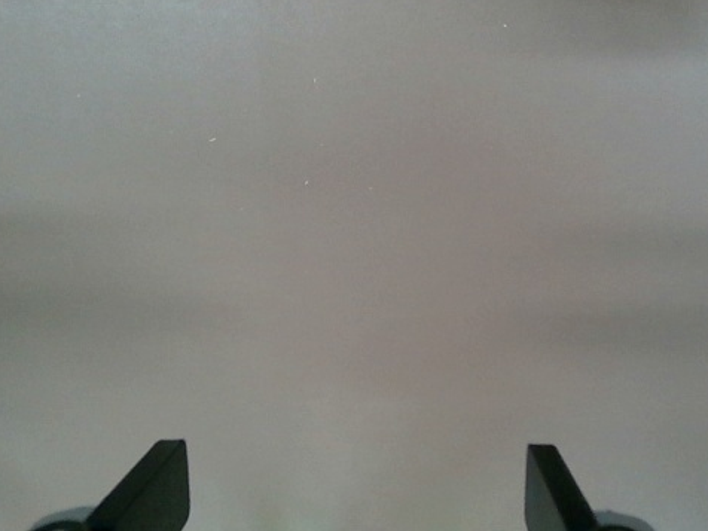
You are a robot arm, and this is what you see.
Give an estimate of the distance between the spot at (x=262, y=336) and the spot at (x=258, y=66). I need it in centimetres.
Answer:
around 26.7 cm
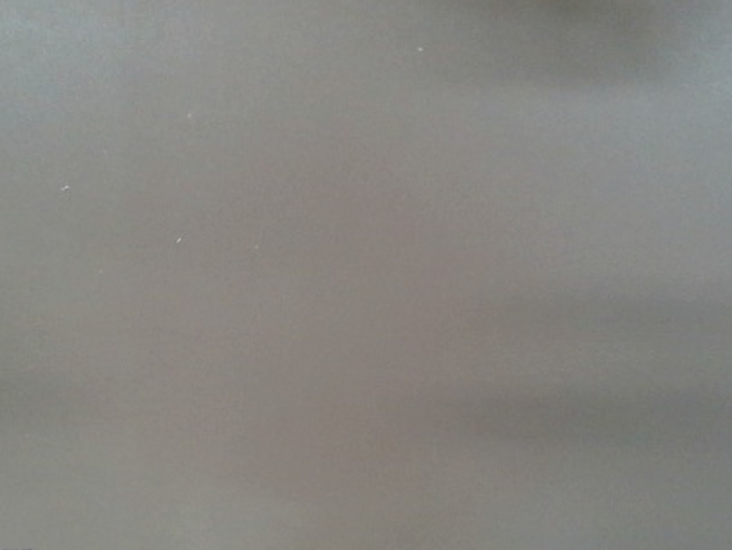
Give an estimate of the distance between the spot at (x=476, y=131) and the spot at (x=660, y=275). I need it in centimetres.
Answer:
around 18.3 cm
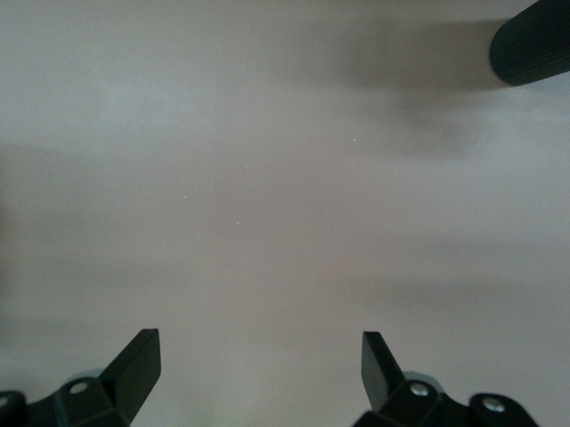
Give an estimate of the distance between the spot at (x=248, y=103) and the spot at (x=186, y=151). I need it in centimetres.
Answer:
around 12.3 cm
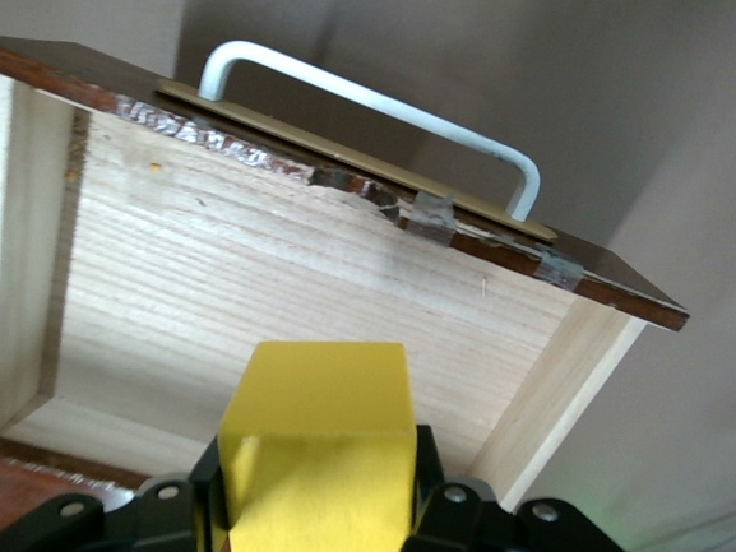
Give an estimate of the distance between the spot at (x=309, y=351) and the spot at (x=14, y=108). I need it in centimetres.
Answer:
around 17.1 cm
